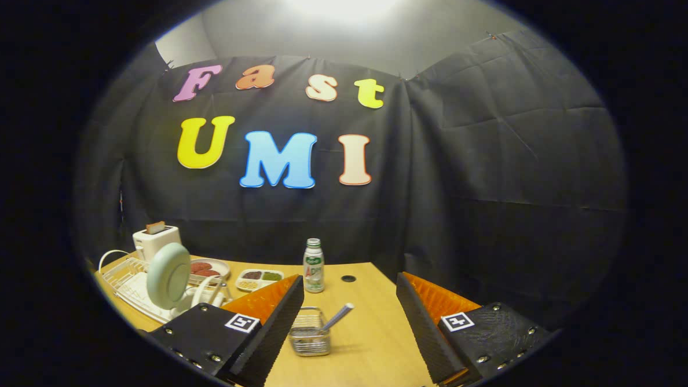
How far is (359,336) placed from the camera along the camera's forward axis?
28.3 centimetres

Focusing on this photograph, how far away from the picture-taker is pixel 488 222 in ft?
1.840

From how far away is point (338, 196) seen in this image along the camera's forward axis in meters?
0.923

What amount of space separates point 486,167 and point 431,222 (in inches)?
15.37

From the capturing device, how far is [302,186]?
2.859 ft

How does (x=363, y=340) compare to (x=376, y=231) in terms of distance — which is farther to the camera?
(x=376, y=231)

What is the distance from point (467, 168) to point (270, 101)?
102.7 centimetres

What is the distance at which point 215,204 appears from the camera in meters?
0.726

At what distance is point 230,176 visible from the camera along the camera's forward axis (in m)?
0.763

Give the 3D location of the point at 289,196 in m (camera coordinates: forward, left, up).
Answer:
(0.849, 0.249, -0.015)

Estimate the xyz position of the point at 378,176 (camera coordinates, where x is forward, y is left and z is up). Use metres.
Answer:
(0.985, -0.181, 0.104)

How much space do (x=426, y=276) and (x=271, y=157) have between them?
3.236 ft

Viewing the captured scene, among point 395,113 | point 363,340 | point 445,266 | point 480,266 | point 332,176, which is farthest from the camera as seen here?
point 395,113

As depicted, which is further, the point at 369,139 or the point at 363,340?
the point at 369,139

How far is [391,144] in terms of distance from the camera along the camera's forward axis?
1.022 meters

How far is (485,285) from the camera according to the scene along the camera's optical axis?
495 millimetres

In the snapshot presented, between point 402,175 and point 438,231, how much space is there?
0.399 metres

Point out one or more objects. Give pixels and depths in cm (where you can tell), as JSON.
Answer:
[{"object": "rack", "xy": [126, 279]}, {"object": "split tray", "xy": [259, 279], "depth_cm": 50.2}, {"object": "basket", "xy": [308, 333]}, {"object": "bench", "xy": [371, 357]}, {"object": "toaster", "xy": [156, 240]}]
